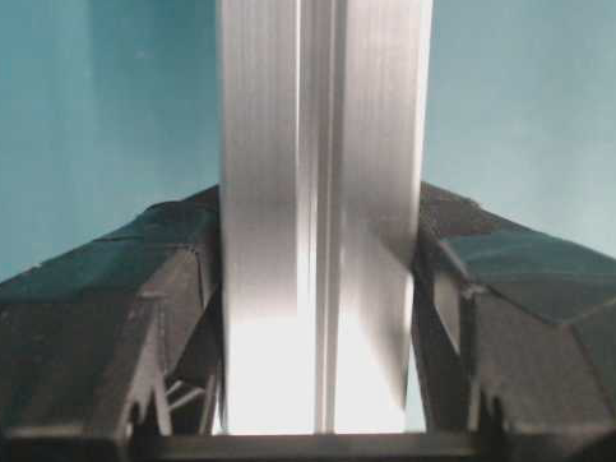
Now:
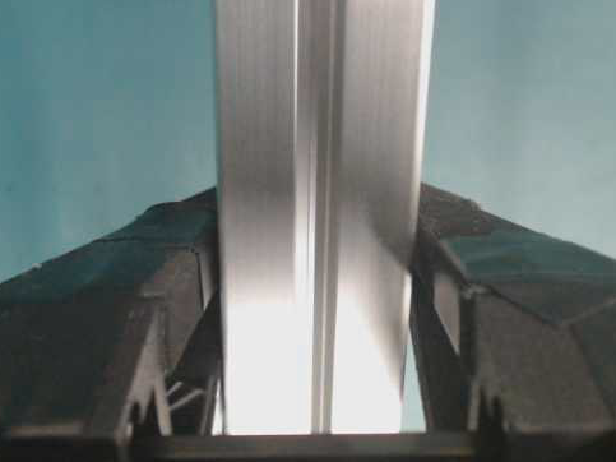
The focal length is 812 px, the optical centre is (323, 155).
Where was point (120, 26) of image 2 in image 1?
[41, 55]
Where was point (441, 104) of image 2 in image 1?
[462, 153]
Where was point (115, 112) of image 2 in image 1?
[38, 167]
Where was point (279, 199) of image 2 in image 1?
moved
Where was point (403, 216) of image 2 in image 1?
moved
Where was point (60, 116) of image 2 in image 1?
out of view
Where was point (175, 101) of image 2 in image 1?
[115, 152]
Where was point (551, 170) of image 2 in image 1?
[604, 236]
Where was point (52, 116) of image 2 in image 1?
out of view
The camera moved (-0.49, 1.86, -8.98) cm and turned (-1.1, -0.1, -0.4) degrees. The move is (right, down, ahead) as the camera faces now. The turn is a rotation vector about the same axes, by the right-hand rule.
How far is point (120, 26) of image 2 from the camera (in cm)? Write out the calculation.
In image 1: (41, 55)
Lens distortion: small
With the camera's turn undone = (41, 55) rotated by (1.1, 0.1, 0.4) degrees = (43, 37)
Parallax in x = 43 - 120 = -77 px
Pixels from centre = 43 - 323 = -280 px
Depth = (focal length * move right - pixels from centre * move ahead) / parallax = (812 * (-0.49) - (-280) * (-8.98)) / (-77) = (-397.88 - 2514.4) / (-77) = -2912.28 / (-77) = 37.8 cm
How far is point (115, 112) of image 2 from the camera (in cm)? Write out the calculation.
In image 1: (38, 167)
Lens distortion: small
With the camera's turn undone = (38, 167) rotated by (1.1, 0.1, 0.4) degrees = (40, 149)
Parallax in x = 40 - 115 = -75 px
Pixels from centre = 40 - 323 = -283 px
Depth = (focal length * move right - pixels from centre * move ahead) / parallax = (812 * (-0.49) - (-283) * (-8.98)) / (-75) = (-397.88 - 2541.34) / (-75) = -2939.22 / (-75) = 39.2 cm
